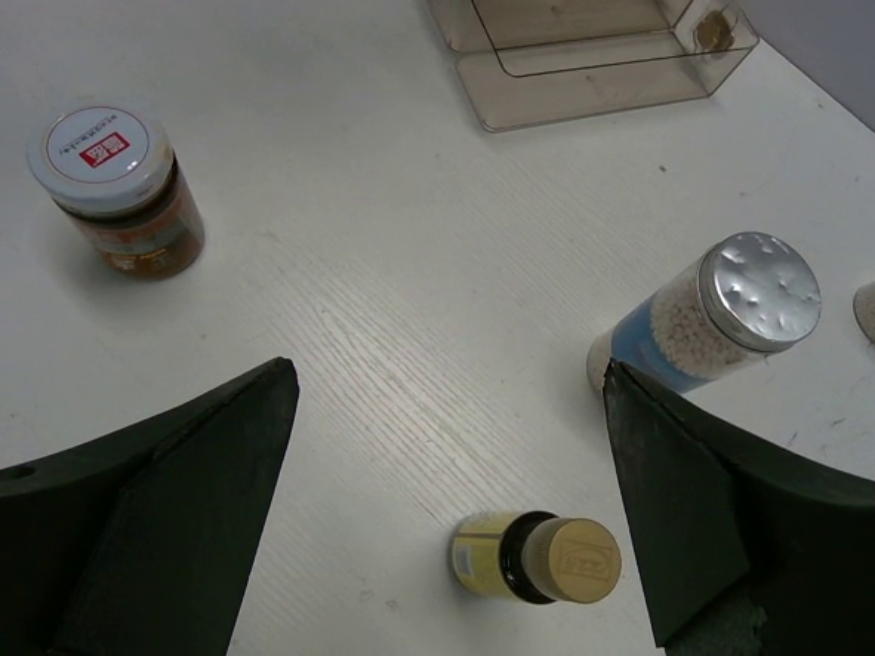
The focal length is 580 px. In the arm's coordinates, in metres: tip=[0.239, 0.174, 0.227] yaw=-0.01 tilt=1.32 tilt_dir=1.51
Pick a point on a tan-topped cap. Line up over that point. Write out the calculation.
Tan-topped cap: at (570, 553)
Going straight down, the gripper lands at: (384, 485)
Gap right in the image: about 0.056 m
Gap up in the image: about -0.040 m
Image right, in the arm's axes = (cos(yaw), sin(yaw)) = (cos(-0.01), sin(-0.01)) = (1.000, -0.010)
Image up, in the arm's axes = (-sin(yaw), cos(yaw)) = (0.010, 1.000)
Move = gap right * image right + gap up * image up = 0.056 * (1.000, -0.010) + (-0.040) * (0.010, 1.000) = (0.056, -0.041) m
Goal = tip + move = (0.239, 0.174) + (0.056, -0.041) = (0.295, 0.133) m
Length of the move = sqrt(0.056^2 + (-0.041)^2) = 0.069 m
Lined up before moving (within 0.02 m)? 0.069 >= 0.02, so no
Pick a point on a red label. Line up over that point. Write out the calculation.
Red label: at (110, 145)
Going straight down, the gripper lands at: (384, 485)
Gap right in the image: about -0.151 m
Gap up in the image: about 0.140 m
Image right, in the arm's axes = (cos(yaw), sin(yaw)) = (cos(-0.01), sin(-0.01)) = (1.000, -0.010)
Image up, in the arm's axes = (-sin(yaw), cos(yaw)) = (0.010, 1.000)
Move = gap right * image right + gap up * image up = -0.151 * (1.000, -0.010) + 0.140 * (0.010, 1.000) = (-0.150, 0.142) m
Goal = tip + move = (0.239, 0.174) + (-0.150, 0.142) = (0.089, 0.316) m
Length of the move = sqrt((-0.150)^2 + 0.142^2) = 0.207 m
Lined up before moving (within 0.02 m)? 0.207 >= 0.02, so no
